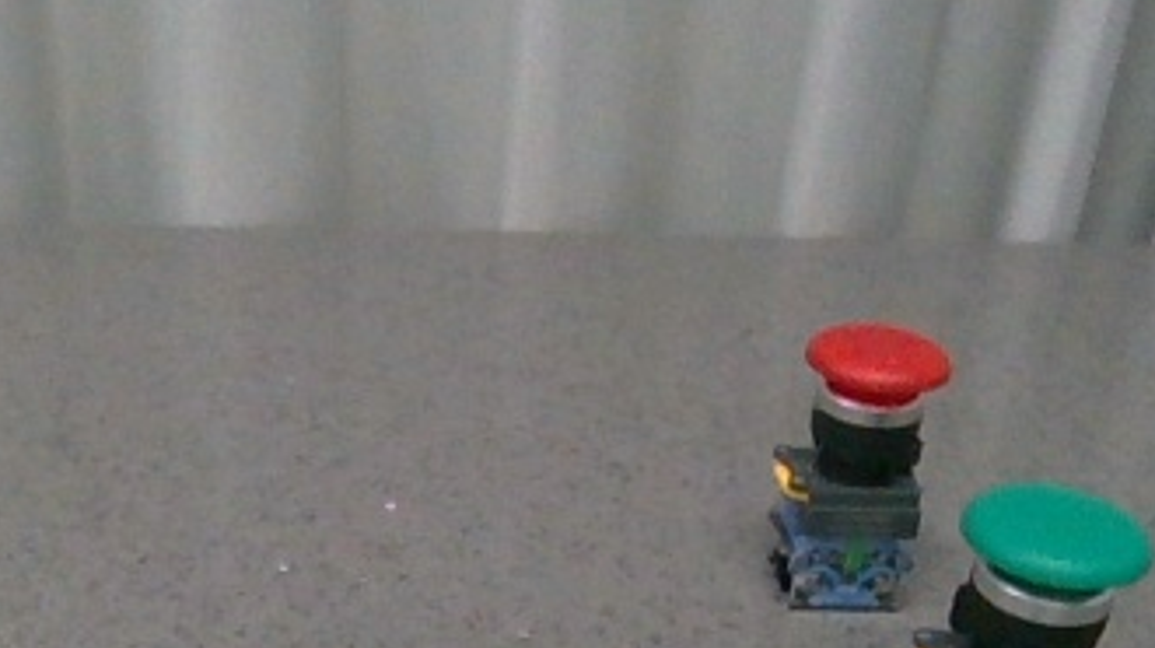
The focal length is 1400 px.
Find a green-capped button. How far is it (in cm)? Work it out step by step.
Position in the image: (1062, 541)
Opposite edges: (967, 539), (1149, 539)
Size in pixels = 1149 − 967 = 182 px
True size ≈ 3.7 cm
Distance = focal length × true size ÷ size in pixels = 1400 × 3.7 ÷ 182 = 28.5 cm
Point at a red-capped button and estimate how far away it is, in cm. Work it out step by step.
Position in the image: (883, 366)
Opposite edges: (813, 366), (950, 366)
Size in pixels = 950 − 813 = 137 px
True size ≈ 3.5 cm
Distance = focal length × true size ÷ size in pixels = 1400 × 3.5 ÷ 137 = 35.8 cm
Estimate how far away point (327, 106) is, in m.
0.683
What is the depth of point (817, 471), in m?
0.389
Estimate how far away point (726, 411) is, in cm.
51.3
